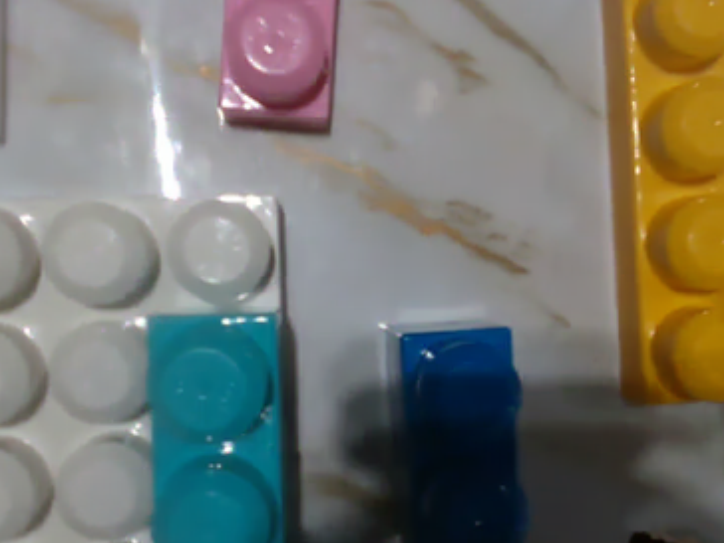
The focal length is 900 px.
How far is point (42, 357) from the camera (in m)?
0.250
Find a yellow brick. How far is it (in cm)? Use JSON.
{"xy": [681, 116], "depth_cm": 24.9}
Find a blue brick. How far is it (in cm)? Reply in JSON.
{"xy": [213, 351], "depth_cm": 21.4}
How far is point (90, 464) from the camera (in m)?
0.243
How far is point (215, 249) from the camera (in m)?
0.235
